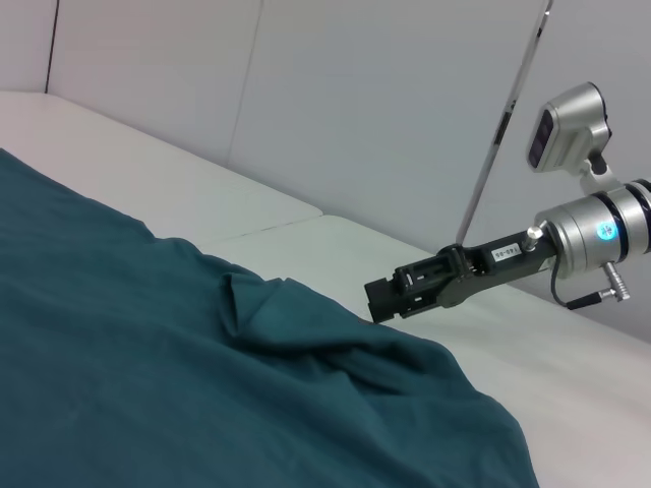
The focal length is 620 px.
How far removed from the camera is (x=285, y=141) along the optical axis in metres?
0.915

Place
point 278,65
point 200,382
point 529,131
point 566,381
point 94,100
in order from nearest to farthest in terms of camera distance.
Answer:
point 200,382, point 566,381, point 529,131, point 278,65, point 94,100

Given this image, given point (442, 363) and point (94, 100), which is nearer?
point (442, 363)

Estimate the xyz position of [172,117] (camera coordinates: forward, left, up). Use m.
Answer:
(0.994, 0.233, 0.209)

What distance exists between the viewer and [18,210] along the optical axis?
57.4 cm

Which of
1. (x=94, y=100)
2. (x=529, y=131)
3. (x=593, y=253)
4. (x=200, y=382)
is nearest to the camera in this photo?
(x=200, y=382)

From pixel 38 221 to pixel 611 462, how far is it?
510 millimetres

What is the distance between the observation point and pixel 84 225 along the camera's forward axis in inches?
22.90

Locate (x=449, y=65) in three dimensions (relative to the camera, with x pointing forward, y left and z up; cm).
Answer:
(79.7, -16.7, 23.4)

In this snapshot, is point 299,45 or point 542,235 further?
point 299,45

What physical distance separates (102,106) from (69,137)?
204 millimetres

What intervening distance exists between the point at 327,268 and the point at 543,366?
234 mm

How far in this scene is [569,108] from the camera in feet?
1.659

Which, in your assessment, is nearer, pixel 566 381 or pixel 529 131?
pixel 566 381

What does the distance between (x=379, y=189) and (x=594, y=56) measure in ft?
1.005

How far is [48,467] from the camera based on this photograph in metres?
0.299

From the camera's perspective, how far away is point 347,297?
60.2 centimetres

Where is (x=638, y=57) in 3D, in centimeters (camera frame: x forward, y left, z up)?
(70.7, -36.2, 21.6)

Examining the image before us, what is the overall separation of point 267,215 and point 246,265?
192 millimetres

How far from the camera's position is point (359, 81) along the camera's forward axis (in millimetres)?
852

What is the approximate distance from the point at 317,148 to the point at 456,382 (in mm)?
523

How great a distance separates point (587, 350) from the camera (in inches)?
25.50

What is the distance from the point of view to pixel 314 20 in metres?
0.865
